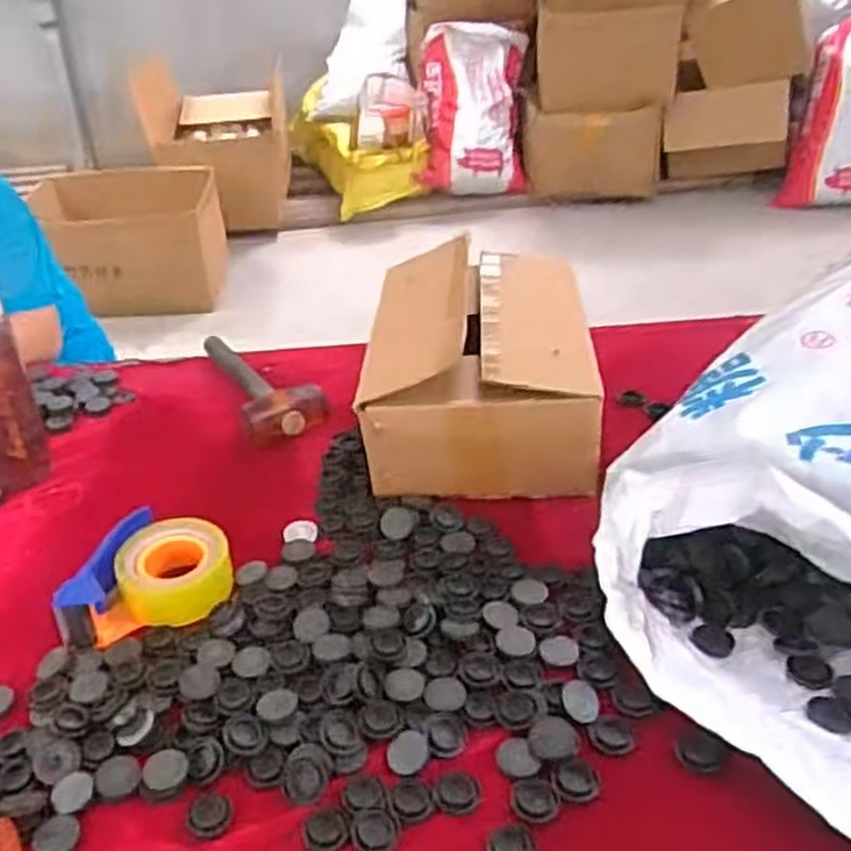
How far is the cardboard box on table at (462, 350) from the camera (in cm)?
101.3
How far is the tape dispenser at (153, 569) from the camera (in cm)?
80.0
